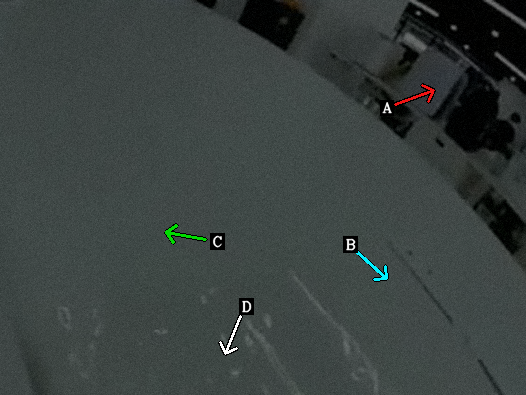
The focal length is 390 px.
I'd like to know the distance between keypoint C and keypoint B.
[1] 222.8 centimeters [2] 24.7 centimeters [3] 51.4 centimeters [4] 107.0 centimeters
[2] 24.7 centimeters
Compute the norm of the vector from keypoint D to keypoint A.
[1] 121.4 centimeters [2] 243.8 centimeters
[2] 243.8 centimeters
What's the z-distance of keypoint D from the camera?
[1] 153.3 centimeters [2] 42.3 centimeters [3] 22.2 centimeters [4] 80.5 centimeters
[3] 22.2 centimeters
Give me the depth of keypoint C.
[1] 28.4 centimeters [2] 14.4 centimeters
[1] 28.4 centimeters
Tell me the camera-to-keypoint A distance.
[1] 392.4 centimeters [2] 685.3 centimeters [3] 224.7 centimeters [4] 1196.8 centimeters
[3] 224.7 centimeters
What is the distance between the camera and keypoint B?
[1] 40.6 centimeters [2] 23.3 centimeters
[1] 40.6 centimeters
